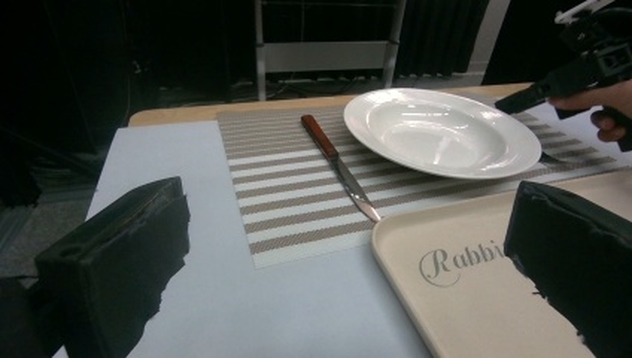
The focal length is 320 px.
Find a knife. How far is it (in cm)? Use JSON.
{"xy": [358, 197], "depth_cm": 30.4}
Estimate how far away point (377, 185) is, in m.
0.322
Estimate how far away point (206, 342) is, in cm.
19.0
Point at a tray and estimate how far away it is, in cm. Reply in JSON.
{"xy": [482, 316], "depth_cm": 21.1}
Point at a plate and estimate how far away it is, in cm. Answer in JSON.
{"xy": [431, 130], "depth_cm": 41.5}
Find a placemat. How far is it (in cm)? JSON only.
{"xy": [303, 220], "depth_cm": 27.8}
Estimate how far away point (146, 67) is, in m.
1.635
